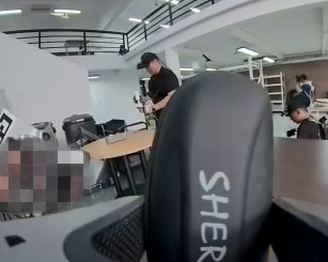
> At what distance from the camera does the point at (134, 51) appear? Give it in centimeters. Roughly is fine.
Depth: 487 centimeters.
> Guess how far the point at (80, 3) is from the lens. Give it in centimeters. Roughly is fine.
Roughly 499 centimeters from the viewpoint.
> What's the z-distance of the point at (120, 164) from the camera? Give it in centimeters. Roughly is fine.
Somewhere near 267 centimeters.
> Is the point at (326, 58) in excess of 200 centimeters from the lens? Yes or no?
Yes.
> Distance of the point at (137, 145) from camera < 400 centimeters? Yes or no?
Yes.
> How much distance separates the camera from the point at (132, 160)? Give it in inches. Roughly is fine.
Close to 115 inches.
